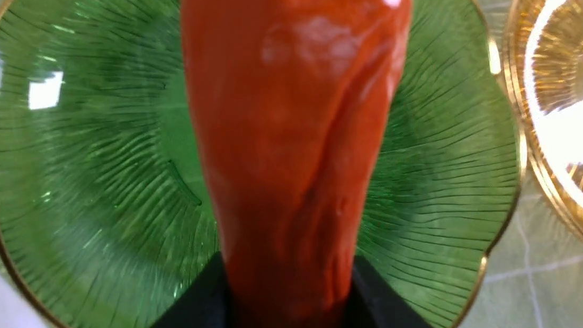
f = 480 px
Let me know the depth of the spot at <575, 262>. I need it in cm. Just the number. 29
Let me check the distance from the spot at <445, 236> to the spot at <576, 161>. I need it in cm. Just the number. 11
Depth of the spot at <557, 133> from the viewer, in cm? Just the number. 30
distance from the spot at <575, 262> to the spot at <557, 133>, in cm? Just the number. 8
What's the depth to the spot at <576, 161>, in cm? Just the number. 30
how far the spot at <107, 205> from the spot at <357, 67>
I need it in cm. Just the number. 19
